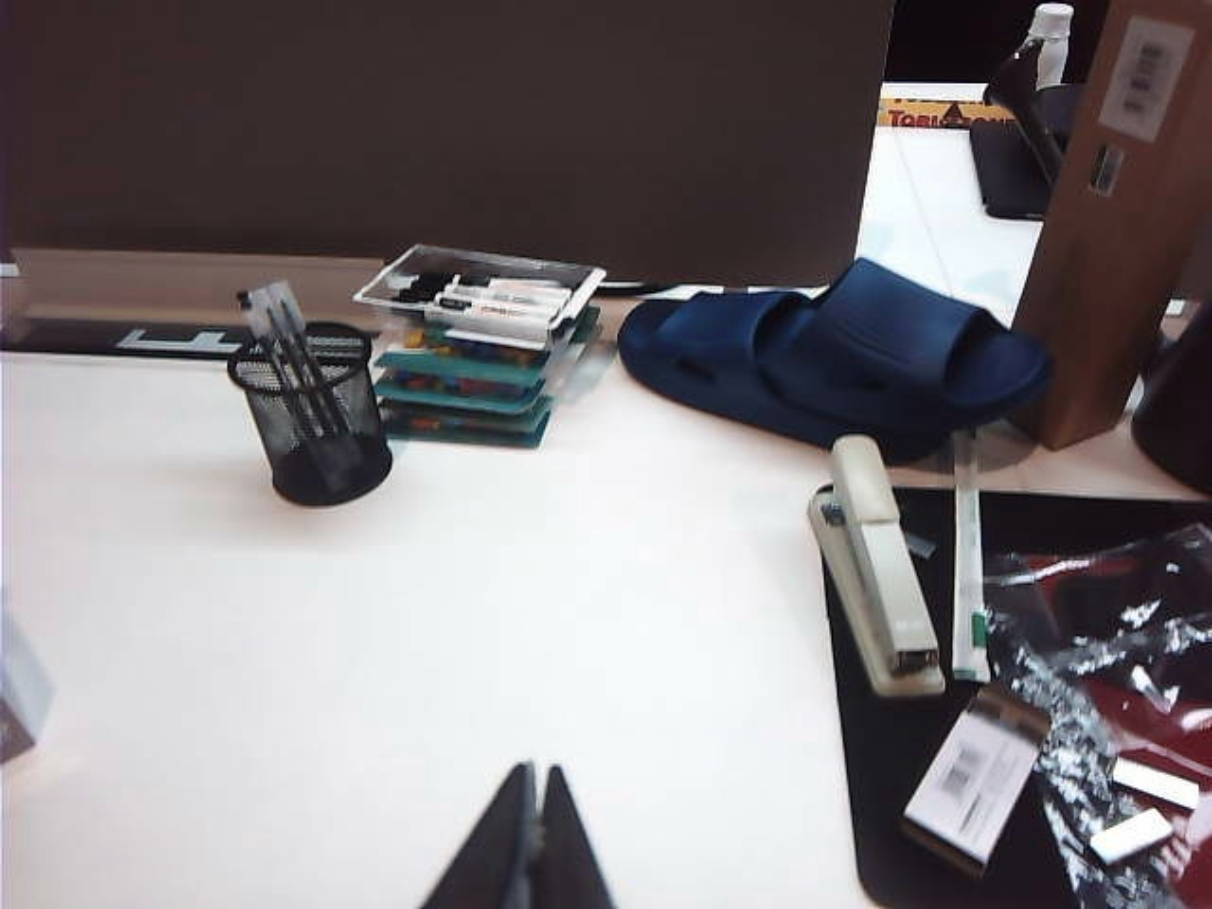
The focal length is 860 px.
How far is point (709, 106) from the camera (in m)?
0.695
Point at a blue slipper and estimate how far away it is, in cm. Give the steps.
Pixel: (902, 364)
Opposite edges: (808, 439), (862, 260)
Size in pixels = √((862 - 808)² + (439 - 260)²) = 187 px
True size ≈ 13.1 cm
Depth = focal length · true size / size in pixels = 860 · 13.1 / 187 = 60.2 cm
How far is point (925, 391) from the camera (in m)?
0.562
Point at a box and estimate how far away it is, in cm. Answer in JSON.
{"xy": [1129, 207], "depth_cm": 52.0}
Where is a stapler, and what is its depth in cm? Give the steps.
Pixel: (856, 516)
Opposite edges: (832, 448), (914, 696)
Size in pixels = √((914 - 832)² + (696 - 448)²) = 261 px
True size ≈ 15.1 cm
Depth = focal length · true size / size in pixels = 860 · 15.1 / 261 = 49.8 cm
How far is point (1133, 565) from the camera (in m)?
0.512
